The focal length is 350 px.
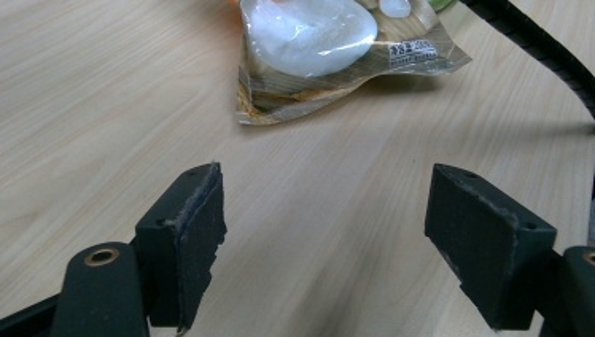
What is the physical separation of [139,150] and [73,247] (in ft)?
0.205

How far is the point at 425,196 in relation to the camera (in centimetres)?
18.0

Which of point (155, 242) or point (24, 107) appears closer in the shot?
point (155, 242)

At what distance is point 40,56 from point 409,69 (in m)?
0.270

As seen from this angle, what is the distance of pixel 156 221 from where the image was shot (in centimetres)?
7.0

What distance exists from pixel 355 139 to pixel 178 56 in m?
0.149

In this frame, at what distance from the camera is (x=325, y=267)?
15.7 cm

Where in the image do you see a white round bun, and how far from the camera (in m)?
[309,29], 0.215 m

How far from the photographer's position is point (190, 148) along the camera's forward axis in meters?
0.201

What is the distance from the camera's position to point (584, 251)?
66 mm

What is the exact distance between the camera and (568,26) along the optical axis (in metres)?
0.279

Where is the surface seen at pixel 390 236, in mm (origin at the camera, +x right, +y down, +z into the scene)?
(45, 32, 166)

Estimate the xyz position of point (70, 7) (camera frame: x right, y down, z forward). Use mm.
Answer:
(-202, -144, 303)

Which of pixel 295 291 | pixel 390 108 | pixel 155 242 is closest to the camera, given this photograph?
pixel 155 242

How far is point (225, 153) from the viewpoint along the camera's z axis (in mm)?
199

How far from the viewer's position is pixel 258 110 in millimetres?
209

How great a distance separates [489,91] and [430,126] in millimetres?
57

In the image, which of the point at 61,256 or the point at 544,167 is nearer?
the point at 61,256
